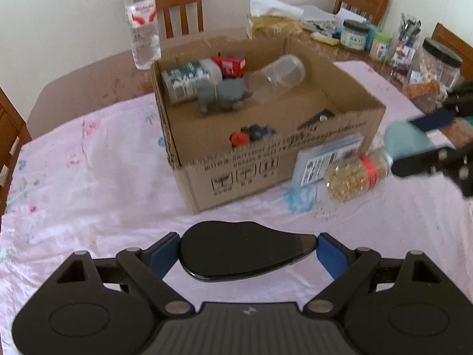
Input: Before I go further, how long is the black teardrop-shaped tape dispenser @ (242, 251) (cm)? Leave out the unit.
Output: 7.9
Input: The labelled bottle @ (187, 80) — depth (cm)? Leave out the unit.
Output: 31.5
